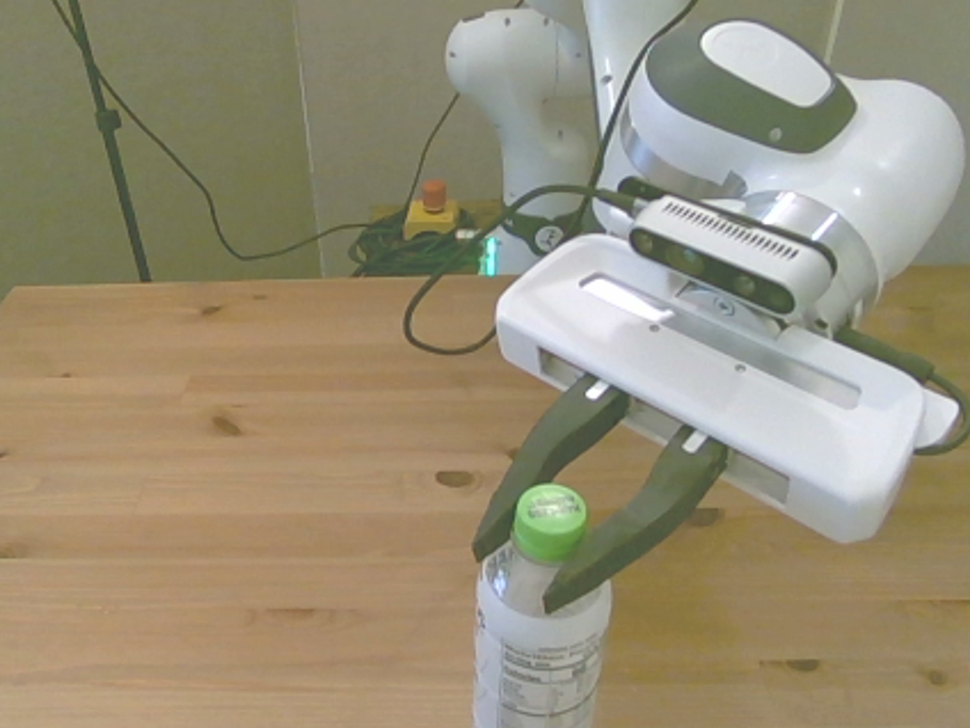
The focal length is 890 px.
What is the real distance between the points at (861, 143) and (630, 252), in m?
0.125
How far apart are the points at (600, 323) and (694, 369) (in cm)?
5.2
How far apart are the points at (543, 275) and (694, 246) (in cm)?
7.5
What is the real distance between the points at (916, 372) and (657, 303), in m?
0.114
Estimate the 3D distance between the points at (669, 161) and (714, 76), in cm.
4.9
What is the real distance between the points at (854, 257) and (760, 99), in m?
0.090
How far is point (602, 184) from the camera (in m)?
0.536
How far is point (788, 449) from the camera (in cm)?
35.9
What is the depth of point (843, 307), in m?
0.407
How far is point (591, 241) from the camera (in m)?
0.461
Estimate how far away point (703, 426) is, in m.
0.380
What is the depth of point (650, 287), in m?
0.439
